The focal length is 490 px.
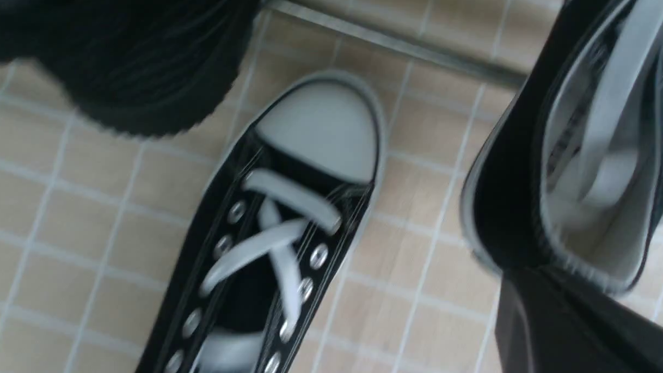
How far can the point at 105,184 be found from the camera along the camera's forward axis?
1.044ft

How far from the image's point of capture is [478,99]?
0.311 m

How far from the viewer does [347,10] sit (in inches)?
12.51

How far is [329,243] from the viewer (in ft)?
0.820

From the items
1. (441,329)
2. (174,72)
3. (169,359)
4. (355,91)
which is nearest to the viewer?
(174,72)

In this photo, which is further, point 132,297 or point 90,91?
point 132,297

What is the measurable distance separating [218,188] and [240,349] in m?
0.085

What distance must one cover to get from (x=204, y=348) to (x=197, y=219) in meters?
0.067

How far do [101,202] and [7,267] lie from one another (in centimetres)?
7.3

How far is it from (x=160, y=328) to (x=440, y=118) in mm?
201

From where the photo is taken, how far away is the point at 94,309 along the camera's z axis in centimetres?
31.2

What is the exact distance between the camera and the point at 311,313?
0.821 ft

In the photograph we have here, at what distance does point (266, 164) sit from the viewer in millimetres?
259

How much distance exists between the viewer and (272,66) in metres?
0.318

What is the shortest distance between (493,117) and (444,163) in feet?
0.139

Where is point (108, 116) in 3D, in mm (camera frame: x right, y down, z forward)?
(-96, -30, 216)

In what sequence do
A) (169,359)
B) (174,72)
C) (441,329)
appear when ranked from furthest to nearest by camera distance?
(441,329) → (169,359) → (174,72)

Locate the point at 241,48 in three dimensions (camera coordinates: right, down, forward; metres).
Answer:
(-0.041, -0.063, 0.227)

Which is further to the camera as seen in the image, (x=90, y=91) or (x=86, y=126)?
(x=86, y=126)

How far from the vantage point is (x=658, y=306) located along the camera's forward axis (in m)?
0.300

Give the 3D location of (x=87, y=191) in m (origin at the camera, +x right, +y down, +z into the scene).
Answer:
(-0.155, 0.004, 0.319)

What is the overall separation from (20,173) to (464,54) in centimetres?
29.4

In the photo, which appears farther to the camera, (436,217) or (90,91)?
(436,217)
